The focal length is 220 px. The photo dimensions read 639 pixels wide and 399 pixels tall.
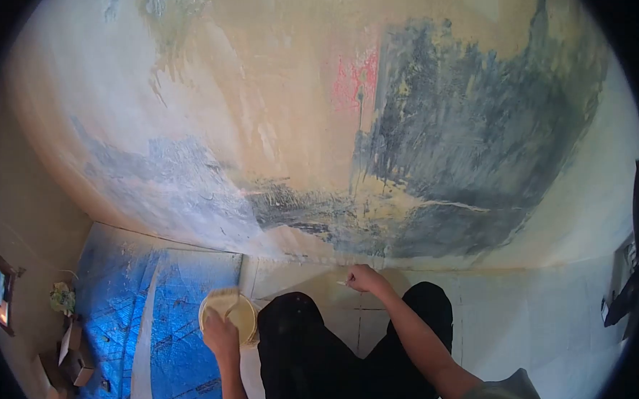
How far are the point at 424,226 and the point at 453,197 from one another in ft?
0.41

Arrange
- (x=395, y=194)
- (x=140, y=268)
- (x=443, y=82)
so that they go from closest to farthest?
1. (x=443, y=82)
2. (x=395, y=194)
3. (x=140, y=268)

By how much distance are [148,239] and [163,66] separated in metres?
1.01

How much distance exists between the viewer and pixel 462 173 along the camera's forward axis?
14.25 inches

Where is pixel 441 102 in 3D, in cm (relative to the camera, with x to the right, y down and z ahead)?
(18.1, -14.5, 26.8)

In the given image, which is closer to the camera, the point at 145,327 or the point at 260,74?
the point at 260,74

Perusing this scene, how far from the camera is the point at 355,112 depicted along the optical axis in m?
0.31

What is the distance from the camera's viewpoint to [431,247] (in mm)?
603

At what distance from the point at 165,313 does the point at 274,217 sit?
67.0 cm

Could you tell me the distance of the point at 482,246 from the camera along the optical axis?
575 mm

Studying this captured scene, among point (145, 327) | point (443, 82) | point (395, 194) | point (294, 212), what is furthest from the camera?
point (145, 327)

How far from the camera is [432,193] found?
42.2 centimetres

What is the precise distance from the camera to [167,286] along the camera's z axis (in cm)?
74.7

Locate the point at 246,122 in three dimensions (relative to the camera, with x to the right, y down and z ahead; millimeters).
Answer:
(-124, -133, 350)

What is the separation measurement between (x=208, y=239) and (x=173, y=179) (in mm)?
357

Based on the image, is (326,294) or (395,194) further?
(326,294)

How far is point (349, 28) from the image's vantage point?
0.21 meters

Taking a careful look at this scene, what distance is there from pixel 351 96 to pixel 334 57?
6.4 centimetres

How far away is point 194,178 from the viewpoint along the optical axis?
1.607 ft

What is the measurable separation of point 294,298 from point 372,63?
0.52 meters

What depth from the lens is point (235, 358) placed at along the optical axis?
1.082ft

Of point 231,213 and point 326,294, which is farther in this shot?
point 326,294

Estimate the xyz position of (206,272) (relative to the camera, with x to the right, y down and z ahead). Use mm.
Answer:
(-453, 289, 775)
